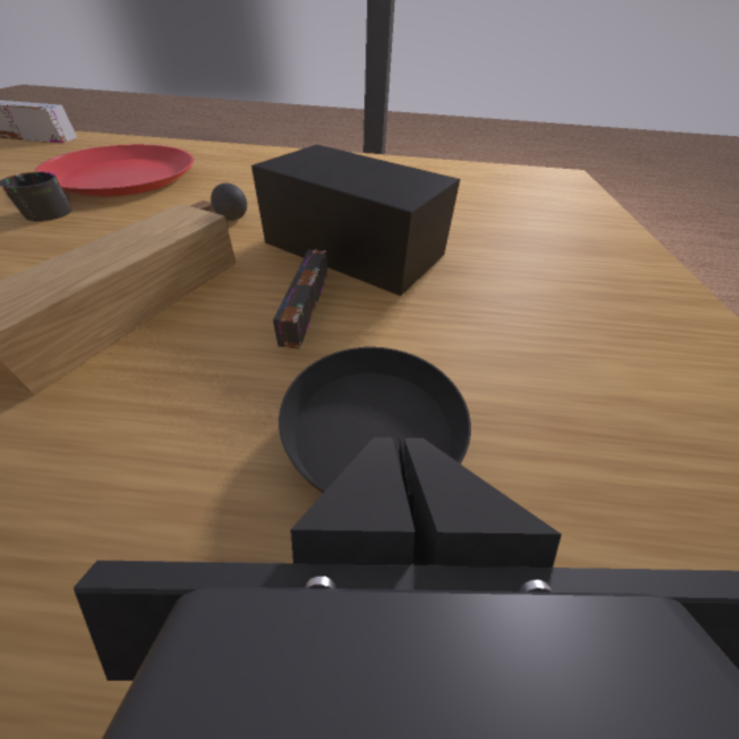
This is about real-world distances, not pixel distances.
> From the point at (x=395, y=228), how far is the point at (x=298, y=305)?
10 cm
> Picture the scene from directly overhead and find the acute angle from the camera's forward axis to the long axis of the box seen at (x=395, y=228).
60°
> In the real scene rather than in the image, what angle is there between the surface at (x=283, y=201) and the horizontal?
90°
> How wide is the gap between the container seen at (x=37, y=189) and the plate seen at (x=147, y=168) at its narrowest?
1 cm
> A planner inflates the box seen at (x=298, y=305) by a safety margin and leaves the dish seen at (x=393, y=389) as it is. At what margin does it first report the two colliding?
4 cm
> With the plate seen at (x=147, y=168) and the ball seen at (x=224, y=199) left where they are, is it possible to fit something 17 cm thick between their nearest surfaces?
No
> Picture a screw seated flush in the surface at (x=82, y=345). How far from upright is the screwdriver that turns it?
90°
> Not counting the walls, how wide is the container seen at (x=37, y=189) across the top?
5 cm
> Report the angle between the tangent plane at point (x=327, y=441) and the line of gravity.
90°
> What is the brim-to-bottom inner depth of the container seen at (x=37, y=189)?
3 cm
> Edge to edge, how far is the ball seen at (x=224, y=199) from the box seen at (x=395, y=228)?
5 cm
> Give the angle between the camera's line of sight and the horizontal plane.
46°
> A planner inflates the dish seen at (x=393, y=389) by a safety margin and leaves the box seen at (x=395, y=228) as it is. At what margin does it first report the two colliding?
10 cm
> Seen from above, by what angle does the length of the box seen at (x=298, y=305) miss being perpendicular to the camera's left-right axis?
4°
